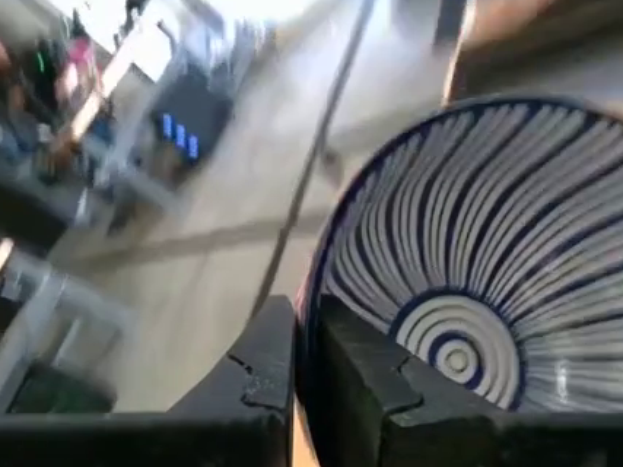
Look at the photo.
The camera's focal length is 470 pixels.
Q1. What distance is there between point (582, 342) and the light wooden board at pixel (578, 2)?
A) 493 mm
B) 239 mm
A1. A

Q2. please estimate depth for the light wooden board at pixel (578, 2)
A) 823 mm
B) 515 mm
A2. B

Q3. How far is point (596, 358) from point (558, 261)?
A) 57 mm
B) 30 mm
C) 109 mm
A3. B

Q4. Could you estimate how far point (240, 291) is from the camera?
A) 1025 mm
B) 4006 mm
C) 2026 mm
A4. C

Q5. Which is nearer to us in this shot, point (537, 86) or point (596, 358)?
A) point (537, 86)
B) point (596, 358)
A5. B

